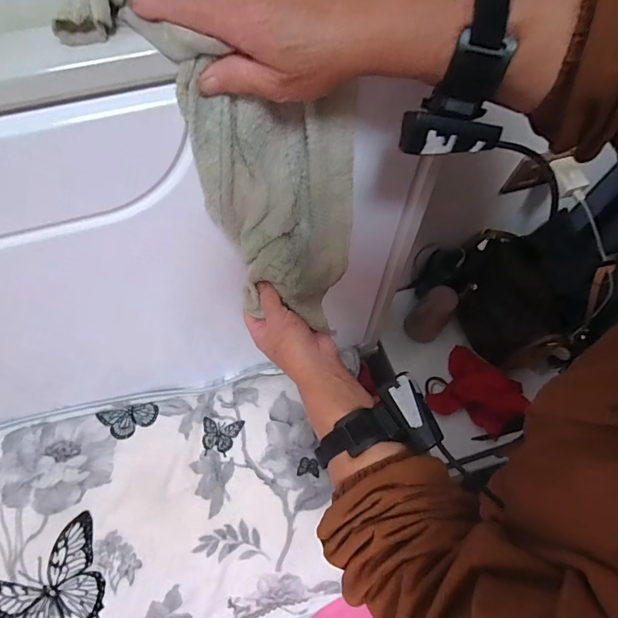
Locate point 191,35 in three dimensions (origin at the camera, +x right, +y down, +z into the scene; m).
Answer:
(-0.083, -0.186, 0.296)

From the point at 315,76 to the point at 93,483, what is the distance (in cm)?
60.4

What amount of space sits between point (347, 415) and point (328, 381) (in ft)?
0.127

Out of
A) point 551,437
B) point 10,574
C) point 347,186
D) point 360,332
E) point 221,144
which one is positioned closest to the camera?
point 551,437

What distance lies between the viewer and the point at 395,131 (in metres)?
0.431

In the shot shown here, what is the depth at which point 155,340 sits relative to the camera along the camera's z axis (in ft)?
2.299

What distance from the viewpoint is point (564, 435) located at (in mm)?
259

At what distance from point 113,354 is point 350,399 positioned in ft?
1.566

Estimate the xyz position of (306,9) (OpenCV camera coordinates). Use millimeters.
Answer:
(-3, -190, 285)

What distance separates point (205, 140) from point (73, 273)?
1.408 feet

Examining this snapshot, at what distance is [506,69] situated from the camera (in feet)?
0.977

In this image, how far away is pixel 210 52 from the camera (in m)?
0.307

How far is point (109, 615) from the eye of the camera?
519 mm

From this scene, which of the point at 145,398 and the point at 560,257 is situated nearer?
the point at 145,398

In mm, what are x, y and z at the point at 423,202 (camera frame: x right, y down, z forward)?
(140, -126, 524)

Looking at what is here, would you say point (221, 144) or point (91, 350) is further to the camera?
point (91, 350)

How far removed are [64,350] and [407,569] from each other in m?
0.610

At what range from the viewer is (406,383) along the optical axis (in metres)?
0.367

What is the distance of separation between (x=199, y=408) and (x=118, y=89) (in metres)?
0.480

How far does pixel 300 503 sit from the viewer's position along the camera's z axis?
1.876 ft

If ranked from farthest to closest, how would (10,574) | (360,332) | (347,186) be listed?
(360,332) > (10,574) > (347,186)

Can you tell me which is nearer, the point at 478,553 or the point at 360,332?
the point at 478,553

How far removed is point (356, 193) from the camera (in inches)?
18.99
